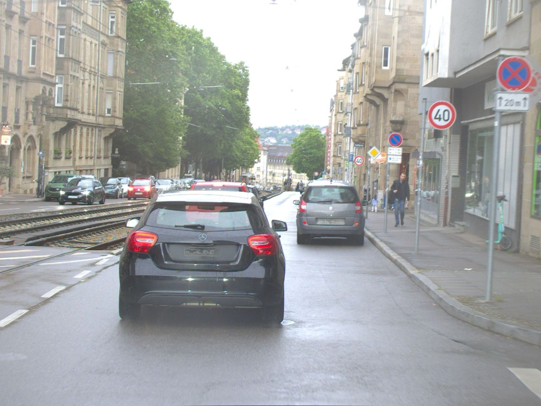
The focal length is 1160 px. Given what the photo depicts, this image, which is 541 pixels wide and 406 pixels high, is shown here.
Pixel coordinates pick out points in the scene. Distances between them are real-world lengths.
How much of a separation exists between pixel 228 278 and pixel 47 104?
218ft

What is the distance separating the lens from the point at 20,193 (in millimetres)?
72847

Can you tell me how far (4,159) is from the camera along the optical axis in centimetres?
6783

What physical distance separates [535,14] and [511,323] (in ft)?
49.2

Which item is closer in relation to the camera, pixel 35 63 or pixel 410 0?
pixel 410 0

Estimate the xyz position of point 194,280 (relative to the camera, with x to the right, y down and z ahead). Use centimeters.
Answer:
(-76, 77, 1159)

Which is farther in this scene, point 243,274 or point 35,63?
point 35,63

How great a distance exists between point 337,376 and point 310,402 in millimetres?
1165

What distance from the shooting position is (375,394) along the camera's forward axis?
8.64 metres

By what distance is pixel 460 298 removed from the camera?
15.0 metres

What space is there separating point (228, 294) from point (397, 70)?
59683 mm

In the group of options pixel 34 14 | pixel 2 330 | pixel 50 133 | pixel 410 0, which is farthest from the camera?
pixel 50 133

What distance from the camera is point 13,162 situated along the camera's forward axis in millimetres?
70362

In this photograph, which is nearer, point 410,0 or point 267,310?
point 267,310

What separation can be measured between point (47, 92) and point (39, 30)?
398 cm

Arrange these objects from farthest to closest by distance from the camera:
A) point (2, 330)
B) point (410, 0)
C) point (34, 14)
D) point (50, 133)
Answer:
point (50, 133)
point (34, 14)
point (410, 0)
point (2, 330)

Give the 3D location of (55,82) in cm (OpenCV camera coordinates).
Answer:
(-1376, -769, 7409)

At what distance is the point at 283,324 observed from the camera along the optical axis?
1188 cm

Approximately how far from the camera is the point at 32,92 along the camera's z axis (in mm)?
72919

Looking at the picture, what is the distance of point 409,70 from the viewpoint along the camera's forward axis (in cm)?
6517

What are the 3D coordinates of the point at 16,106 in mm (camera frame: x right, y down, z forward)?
(-15365, -5782, 70028)

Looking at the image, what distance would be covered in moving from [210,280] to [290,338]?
98 cm

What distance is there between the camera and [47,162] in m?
78.3
